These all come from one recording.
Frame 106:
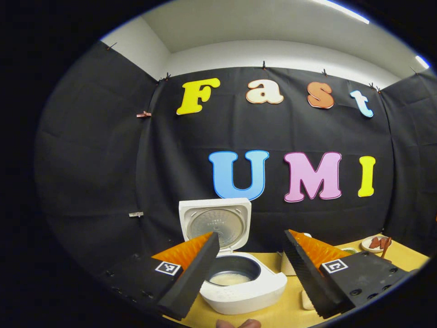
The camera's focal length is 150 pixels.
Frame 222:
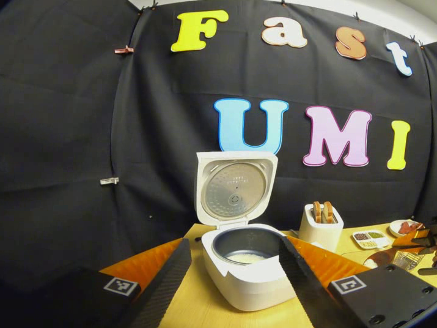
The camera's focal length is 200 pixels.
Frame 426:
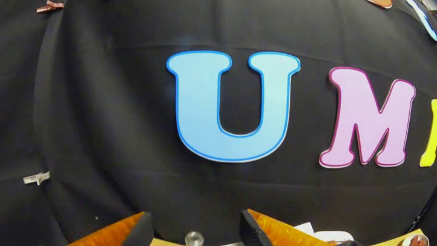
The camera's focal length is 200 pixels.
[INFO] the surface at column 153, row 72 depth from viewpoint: 0.463m
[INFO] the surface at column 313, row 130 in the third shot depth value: 0.444m
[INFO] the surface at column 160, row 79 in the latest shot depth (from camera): 0.464m
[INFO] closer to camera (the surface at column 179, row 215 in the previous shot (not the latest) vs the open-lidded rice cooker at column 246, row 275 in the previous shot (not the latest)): the open-lidded rice cooker at column 246, row 275 in the previous shot (not the latest)
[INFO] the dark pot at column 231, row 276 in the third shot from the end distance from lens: 0.389m
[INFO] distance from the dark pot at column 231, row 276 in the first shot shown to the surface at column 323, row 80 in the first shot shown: 1.386m
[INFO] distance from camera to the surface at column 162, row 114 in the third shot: 0.476m
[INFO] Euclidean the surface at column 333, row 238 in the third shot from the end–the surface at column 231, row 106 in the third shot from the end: 1.114m
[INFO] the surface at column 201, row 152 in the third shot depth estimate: 0.473m
